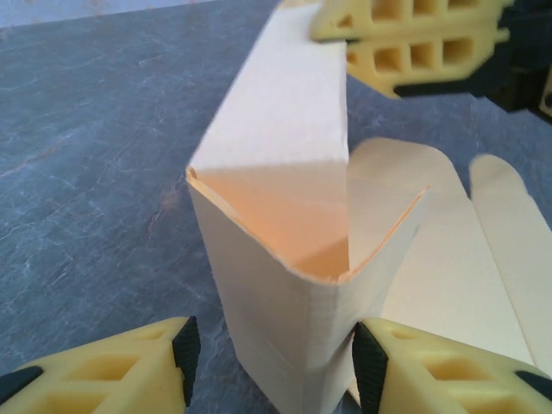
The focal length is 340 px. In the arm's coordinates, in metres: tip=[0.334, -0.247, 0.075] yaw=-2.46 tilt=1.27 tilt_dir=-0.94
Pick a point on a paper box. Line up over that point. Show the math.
Paper box: pixel (305, 254)
Spot straight below the gripper: (276, 333)
Gap right in the picture ≈ 0.004 m
Gap up in the picture ≈ 0.006 m
Picture right, in the arm's axes = (cos(yaw), sin(yaw)) = (cos(-2.46), sin(-2.46)) = (-0.777, -0.630)
Picture up, in the arm's axes = (-sin(yaw), cos(yaw)) = (0.630, -0.777)
Move = gap right × picture right + gap up × picture up = 0.004 × (-0.777, -0.630) + 0.006 × (0.630, -0.777) = (0.001, -0.007) m
Goal = tip + move = (0.334, -0.247) + (0.001, -0.007) = (0.335, -0.254) m
Distance to move = √(0.001² + (-0.007)²) = 0.007 m
Lined up to begin with (within 0.02 m)? 0.007 < 0.02, so yes
